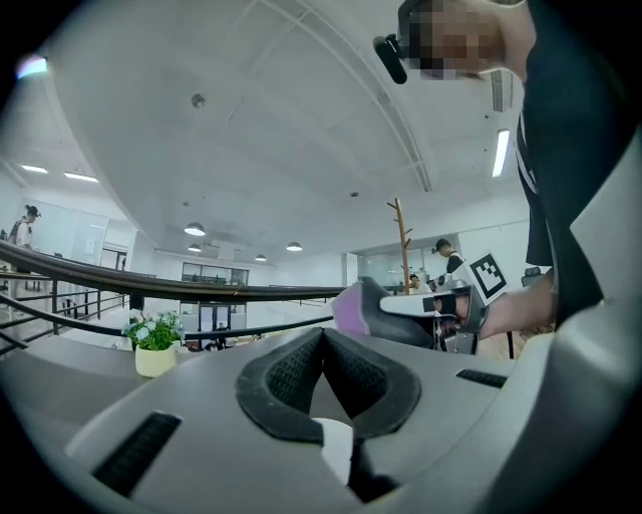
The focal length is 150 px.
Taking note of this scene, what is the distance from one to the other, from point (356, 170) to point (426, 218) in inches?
83.40

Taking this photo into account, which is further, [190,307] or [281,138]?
[190,307]

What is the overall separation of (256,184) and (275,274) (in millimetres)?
4083

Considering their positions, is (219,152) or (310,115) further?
(219,152)

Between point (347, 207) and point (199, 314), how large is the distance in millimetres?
7976

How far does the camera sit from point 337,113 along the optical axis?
6.217 feet

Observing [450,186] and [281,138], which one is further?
[450,186]

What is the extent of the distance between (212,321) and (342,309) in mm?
8624

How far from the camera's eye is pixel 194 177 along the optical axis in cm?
280.8

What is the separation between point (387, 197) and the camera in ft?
13.129

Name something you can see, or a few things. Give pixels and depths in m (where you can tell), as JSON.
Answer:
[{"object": "plate", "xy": [338, 447]}, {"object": "cloth", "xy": [351, 306], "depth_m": 0.221}]

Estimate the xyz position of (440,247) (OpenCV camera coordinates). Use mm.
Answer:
(1419, -72, 1525)

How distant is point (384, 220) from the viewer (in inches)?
159.31

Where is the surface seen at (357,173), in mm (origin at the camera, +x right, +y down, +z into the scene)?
(851, -1877, 3243)

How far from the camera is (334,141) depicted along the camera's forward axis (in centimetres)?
242.6

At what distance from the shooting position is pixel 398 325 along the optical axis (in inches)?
7.34

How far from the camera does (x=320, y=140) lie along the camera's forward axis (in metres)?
2.420

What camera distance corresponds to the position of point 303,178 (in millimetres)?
3447
